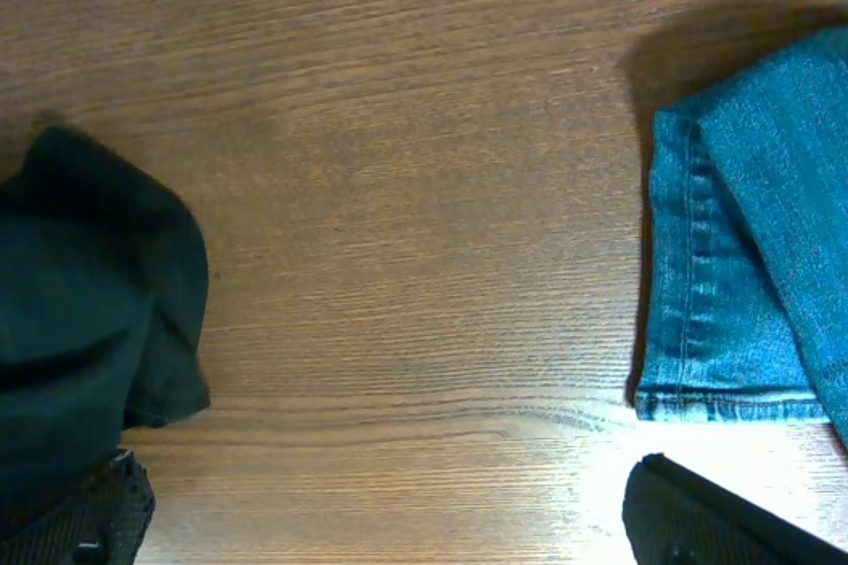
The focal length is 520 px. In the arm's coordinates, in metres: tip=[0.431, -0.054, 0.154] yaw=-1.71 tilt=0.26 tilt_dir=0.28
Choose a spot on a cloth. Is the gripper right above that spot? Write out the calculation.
Cloth: pixel (42, 282)
Spot straight below the gripper: (423, 297)
Error right in the picture: about -0.145 m
Error up in the picture: about 0.015 m
Picture right, in the arm's axes = (cos(yaw), sin(yaw)) = (cos(-1.71), sin(-1.71)) = (-0.139, -0.990)
Picture up, in the arm's axes = (-sin(yaw), cos(yaw)) = (0.990, -0.139)
Move = error right * picture right + error up * picture up = -0.145 * (-0.139, -0.990) + 0.015 * (0.990, -0.139) = (0.035, 0.141) m
New position = tip + move = (0.431, -0.054) + (0.035, 0.141) = (0.466, 0.087) m
Length of the move = sqrt(0.035^2 + 0.141^2) = 0.145 m
Lined up (within 0.02 m)? 0.145 >= 0.02, so no
